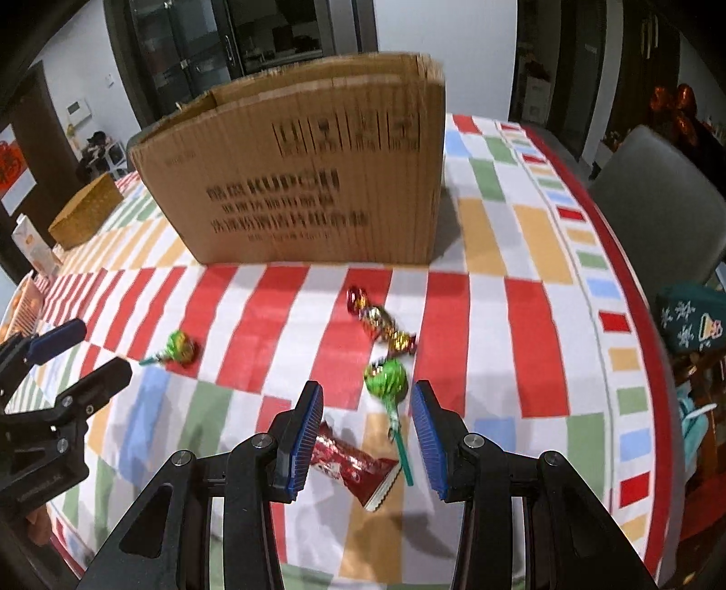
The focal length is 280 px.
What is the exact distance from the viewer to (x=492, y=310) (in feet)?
0.66

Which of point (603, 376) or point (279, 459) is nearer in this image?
point (279, 459)

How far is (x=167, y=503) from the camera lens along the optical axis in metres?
0.05

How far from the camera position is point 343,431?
0.539ft

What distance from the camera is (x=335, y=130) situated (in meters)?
0.13

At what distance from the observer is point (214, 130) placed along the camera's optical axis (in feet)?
0.42

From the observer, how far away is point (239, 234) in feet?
0.70

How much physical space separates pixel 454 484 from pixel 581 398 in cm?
16.3

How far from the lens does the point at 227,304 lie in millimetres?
228

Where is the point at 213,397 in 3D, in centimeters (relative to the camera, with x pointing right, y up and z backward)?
(-11.6, -6.4, -18.2)

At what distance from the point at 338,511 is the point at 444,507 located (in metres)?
0.06

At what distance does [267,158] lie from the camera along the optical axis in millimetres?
148

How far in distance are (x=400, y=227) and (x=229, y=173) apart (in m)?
0.13

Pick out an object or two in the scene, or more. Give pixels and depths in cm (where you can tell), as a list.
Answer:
- foil-wrapped candy (381, 325): 18.3 cm
- red snack packet (354, 463): 13.6 cm
- carton (32, 250)

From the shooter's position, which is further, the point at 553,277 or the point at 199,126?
the point at 553,277

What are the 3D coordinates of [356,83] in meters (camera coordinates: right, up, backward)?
(-0.005, 0.114, -0.104)

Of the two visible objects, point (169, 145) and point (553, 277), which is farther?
point (553, 277)

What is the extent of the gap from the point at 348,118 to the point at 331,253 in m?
0.12
